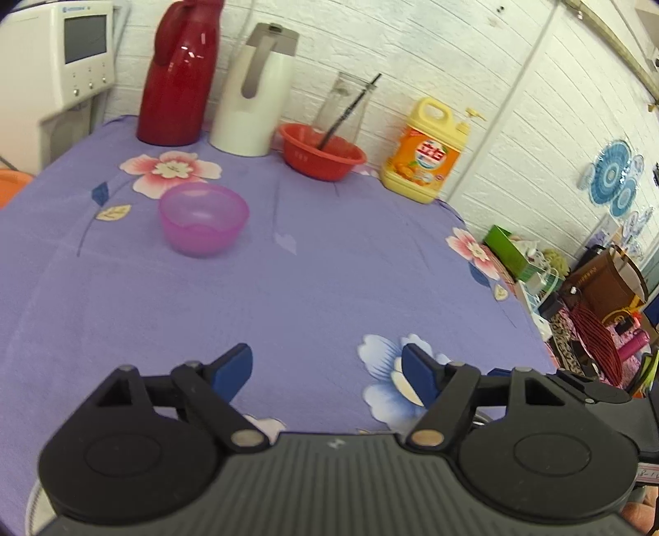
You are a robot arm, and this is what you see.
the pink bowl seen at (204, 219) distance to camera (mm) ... 336
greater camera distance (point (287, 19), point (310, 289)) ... point (287, 19)
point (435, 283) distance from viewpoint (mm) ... 447
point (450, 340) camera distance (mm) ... 361
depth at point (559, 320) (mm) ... 768
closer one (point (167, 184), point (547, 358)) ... point (167, 184)
